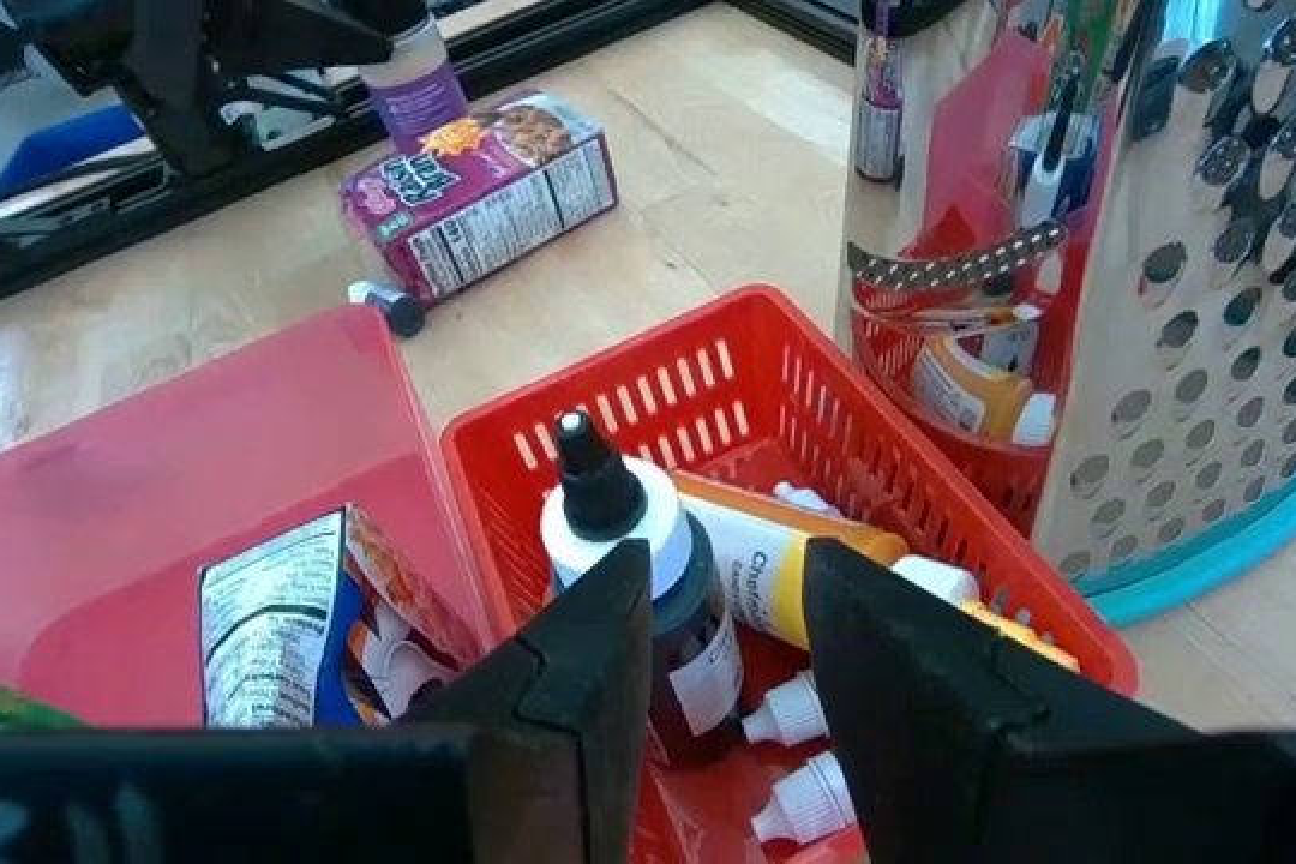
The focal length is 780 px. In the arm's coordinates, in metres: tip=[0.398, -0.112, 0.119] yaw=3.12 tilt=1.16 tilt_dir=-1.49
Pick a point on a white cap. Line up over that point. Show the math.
White cap: pixel (807, 812)
Spot straight below the gripper: (786, 810)
Offset right in the picture ≈ 0.004 m
Offset up in the picture ≈ -0.001 m
Picture right, in the arm's axes = (cos(yaw), sin(yaw)) = (cos(3.12), sin(3.12)) = (-1.000, 0.022)
Picture up, in the arm's axes = (-sin(yaw), cos(yaw)) = (-0.022, -1.000)
Move = offset right × picture right + offset up × picture up = 0.004 × (-1.000, 0.022) + (-0.001) × (-0.022, -1.000) = (-0.004, 0.001) m
Goal = tip + move = (0.398, -0.112) + (-0.004, 0.001) = (0.394, -0.111) m
Length of the move = √((-0.004)² + 0.001²) = 0.004 m
Lined up to begin with (within 0.02 m)? 0.004 < 0.02, so yes
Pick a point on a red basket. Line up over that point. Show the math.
Red basket: pixel (728, 394)
Spot straight below the gripper: (786, 810)
Offset right in the picture ≈ -0.003 m
Offset up in the picture ≈ 0.124 m
Picture right, in the arm's axes = (cos(yaw), sin(yaw)) = (cos(3.12), sin(3.12)) = (-1.000, 0.022)
Picture up, in the arm's axes = (-sin(yaw), cos(yaw)) = (-0.022, -1.000)
Move = offset right × picture right + offset up × picture up = -0.003 × (-1.000, 0.022) + 0.124 × (-0.022, -1.000) = (0.000, -0.124) m
Goal = tip + move = (0.398, -0.112) + (0.000, -0.124) = (0.398, -0.236) m
Length of the move = √(0.000² + (-0.124)²) = 0.124 m
Lined up to begin with (within 0.02 m)? 0.124 ≥ 0.02, so no
